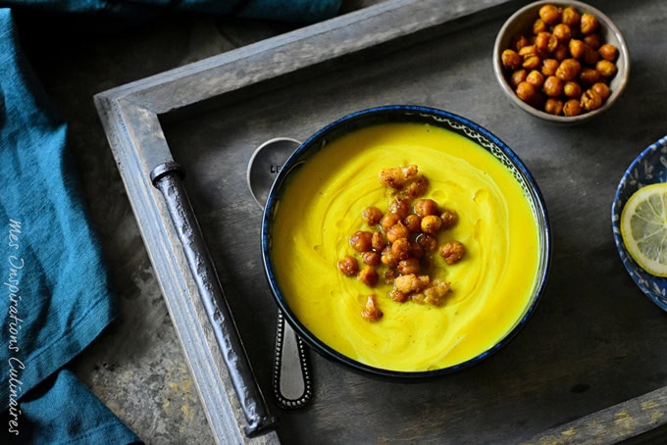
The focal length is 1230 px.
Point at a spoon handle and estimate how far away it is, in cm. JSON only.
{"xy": [290, 369], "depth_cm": 68.0}
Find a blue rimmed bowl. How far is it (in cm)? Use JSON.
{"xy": [421, 119], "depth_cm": 67.6}
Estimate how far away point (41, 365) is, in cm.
72.0
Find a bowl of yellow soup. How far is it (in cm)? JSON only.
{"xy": [421, 274], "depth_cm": 65.3}
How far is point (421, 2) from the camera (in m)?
0.734
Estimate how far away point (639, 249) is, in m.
0.692
